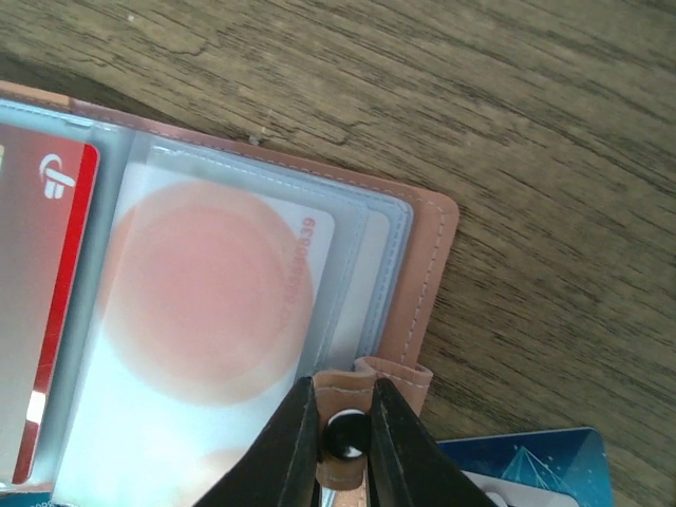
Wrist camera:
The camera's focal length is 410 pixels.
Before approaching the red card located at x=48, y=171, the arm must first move 6.9 centimetres left and 4.9 centimetres up.
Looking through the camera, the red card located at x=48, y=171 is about 9.5 centimetres away.
